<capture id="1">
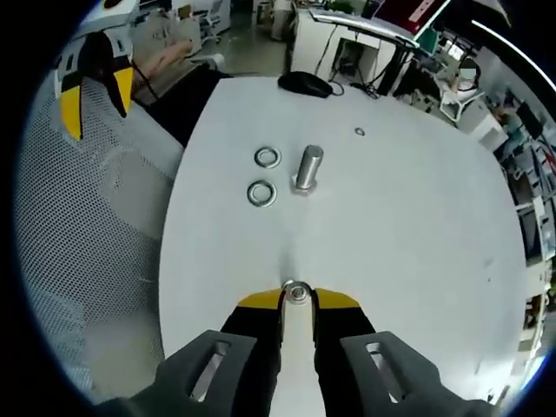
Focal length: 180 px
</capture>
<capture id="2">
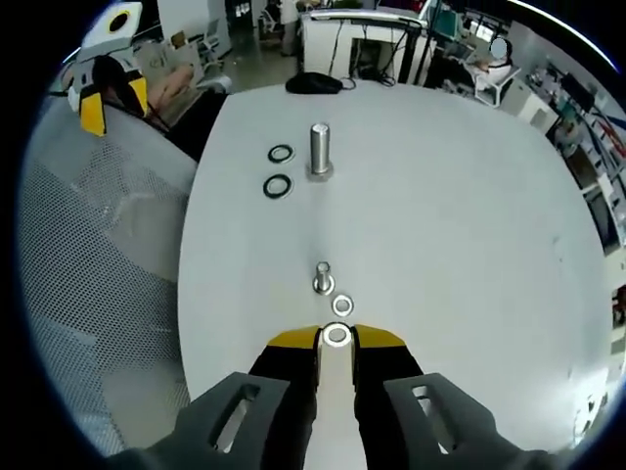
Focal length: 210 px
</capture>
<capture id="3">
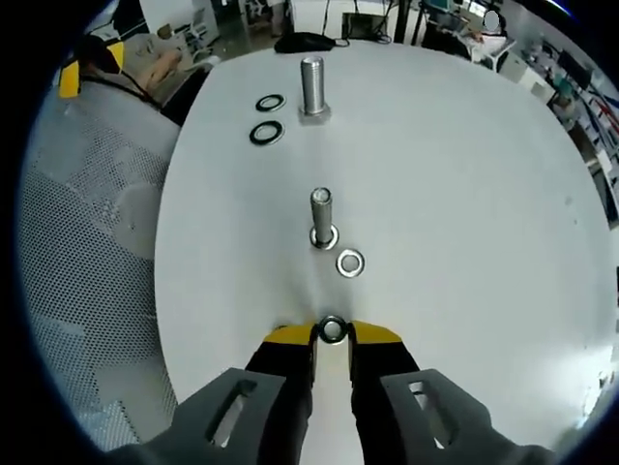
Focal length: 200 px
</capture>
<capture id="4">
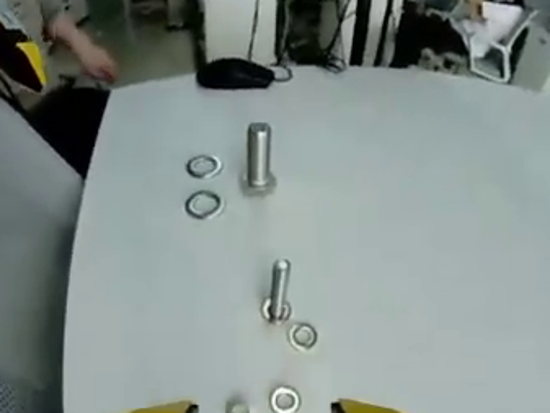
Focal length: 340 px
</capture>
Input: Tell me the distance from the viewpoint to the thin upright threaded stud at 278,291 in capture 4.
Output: Looks like 20.1 cm.
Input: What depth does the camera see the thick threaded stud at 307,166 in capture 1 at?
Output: Close to 18.0 cm.
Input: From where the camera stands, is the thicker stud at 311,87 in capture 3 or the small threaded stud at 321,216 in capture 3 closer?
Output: It's the small threaded stud.
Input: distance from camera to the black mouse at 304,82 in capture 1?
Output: The camera is 29.5 cm from the black mouse at 304,82 in capture 1.
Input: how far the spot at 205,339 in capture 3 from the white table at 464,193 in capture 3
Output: It comes to 24.8 cm.
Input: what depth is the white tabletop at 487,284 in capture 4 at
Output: 26.0 cm from the camera.
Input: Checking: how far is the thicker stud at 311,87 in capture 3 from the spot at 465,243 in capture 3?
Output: That's roughly 18.3 cm.
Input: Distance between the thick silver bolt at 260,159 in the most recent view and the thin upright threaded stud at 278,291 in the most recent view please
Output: Roughly 12.8 cm.
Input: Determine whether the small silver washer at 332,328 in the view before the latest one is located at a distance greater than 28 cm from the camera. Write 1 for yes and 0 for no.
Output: 0
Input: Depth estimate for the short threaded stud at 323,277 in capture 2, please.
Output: It's roughly 14.0 cm from the lens.
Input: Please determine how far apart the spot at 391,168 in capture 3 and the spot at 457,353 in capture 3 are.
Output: Approximately 16.0 cm.
